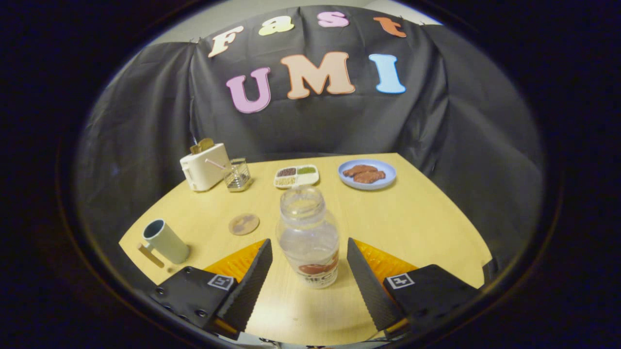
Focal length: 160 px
Figure out the depth difference between the spot at pixel (x=253, y=155) and the closer spot at pixel (x=240, y=268)
Measure in m. Return JSON.
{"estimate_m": 0.884}
Figure out the depth difference between the spot at pixel (x=208, y=142) and the closer spot at pixel (x=249, y=228)
Measure in m. Return JSON.
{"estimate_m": 0.251}
Figure out the depth difference between the spot at pixel (x=223, y=120) and the closer spot at pixel (x=323, y=246)
Measure in m. Return JSON.
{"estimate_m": 0.718}
Find the depth of the spot at pixel (x=336, y=194). Measure in m. Return JSON.
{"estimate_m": 0.439}
